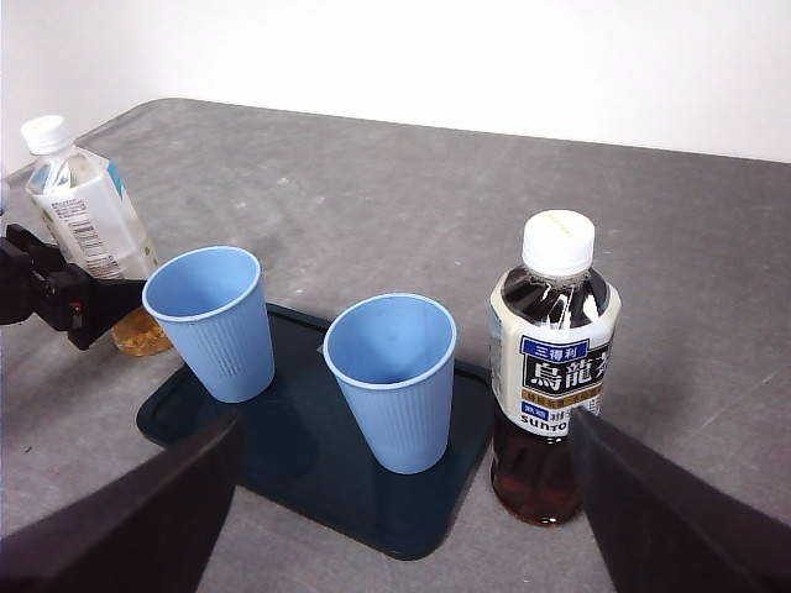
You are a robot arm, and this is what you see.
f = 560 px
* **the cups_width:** 8 cm
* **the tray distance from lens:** 40 cm
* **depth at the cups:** 38 cm
